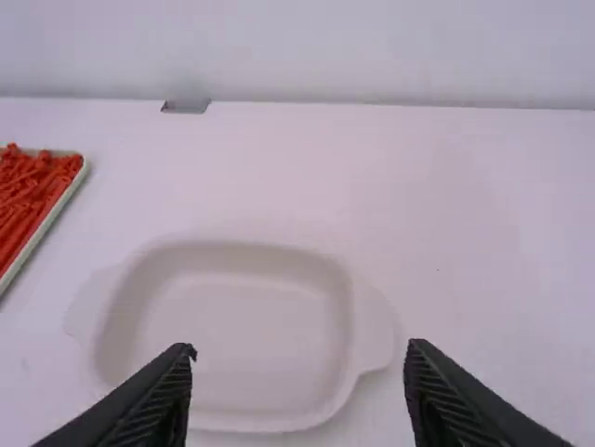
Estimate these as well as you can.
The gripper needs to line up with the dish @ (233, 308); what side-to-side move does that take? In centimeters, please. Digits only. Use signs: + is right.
-5.7
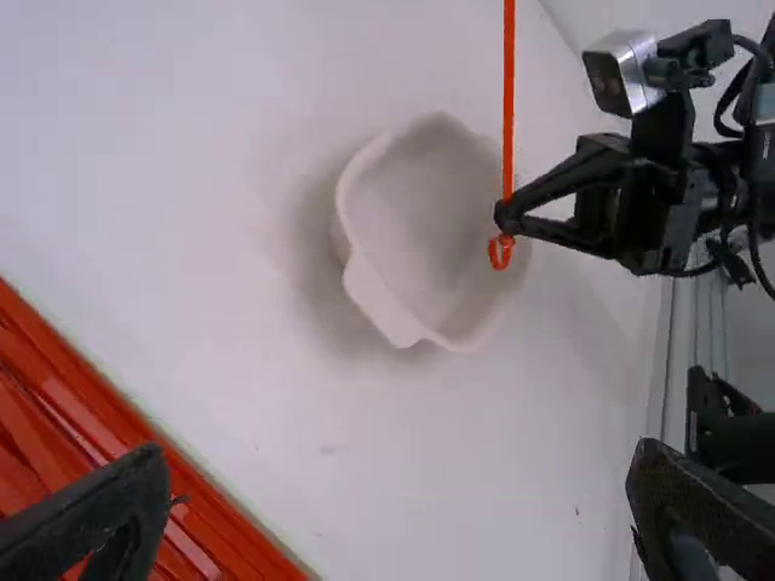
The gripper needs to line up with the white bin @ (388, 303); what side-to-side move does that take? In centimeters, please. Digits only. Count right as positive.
-0.6
